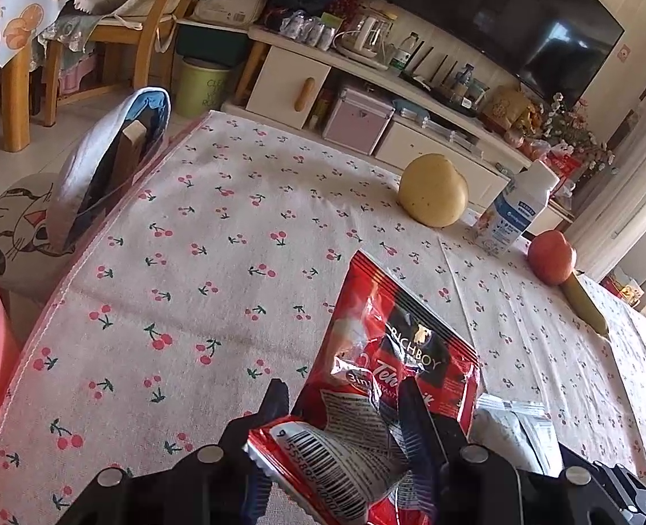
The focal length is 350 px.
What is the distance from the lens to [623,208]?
1.305 m

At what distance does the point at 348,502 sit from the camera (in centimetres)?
7.2

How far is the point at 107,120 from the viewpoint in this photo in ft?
0.897

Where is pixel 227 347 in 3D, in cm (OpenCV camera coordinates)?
(-5.3, 4.6, 18.5)

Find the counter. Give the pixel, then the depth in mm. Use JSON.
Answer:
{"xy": [212, 281], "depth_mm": 213}

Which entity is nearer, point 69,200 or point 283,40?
point 69,200

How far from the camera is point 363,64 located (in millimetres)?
1208

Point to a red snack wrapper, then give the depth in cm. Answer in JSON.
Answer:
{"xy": [395, 361], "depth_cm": 12.0}

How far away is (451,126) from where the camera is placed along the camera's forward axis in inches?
54.72

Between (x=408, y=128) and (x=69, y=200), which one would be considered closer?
(x=69, y=200)

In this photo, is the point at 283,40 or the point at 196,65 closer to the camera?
the point at 283,40

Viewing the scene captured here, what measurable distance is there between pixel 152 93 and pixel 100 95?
133.0 cm

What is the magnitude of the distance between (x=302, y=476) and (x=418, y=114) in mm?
1452

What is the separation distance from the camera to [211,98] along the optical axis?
1.273m

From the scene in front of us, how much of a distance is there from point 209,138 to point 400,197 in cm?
21.9

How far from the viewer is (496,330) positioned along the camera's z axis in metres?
0.298

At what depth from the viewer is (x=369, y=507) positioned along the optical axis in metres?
0.074

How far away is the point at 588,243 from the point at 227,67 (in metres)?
1.929

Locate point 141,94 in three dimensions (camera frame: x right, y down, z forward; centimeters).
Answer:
(-20.7, -19.6, 32.7)
